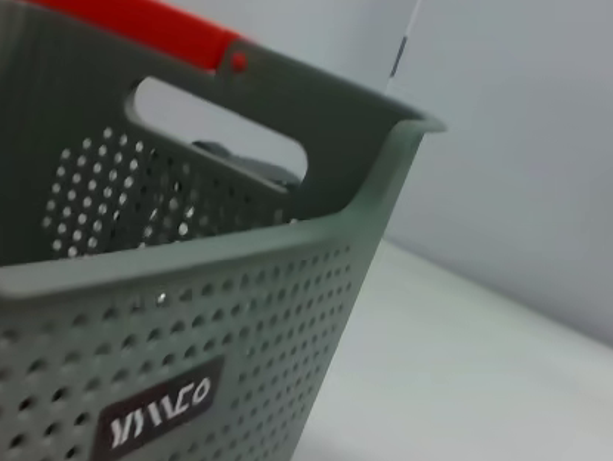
> Give the depth of the spot at pixel (36, 214) relative to the camera. Measure in inches.
around 19.9 inches
> Give me the range from the camera to the spot at pixel (223, 442). Measure in inches.
around 12.3 inches
> Is it the spot at pixel (495, 25) or the spot at pixel (160, 454) that's farther from the camera?
the spot at pixel (495, 25)
> Quick sanity check: the spot at pixel (365, 14) more than 10 inches out from the camera? (Y/N)
Y
> how far away is the spot at pixel (132, 260) from the camera in this shot
Measure in inches.
around 8.5 inches
> Need depth of the spot at pixel (96, 287) from the camera. Measure in inches.
around 8.0 inches
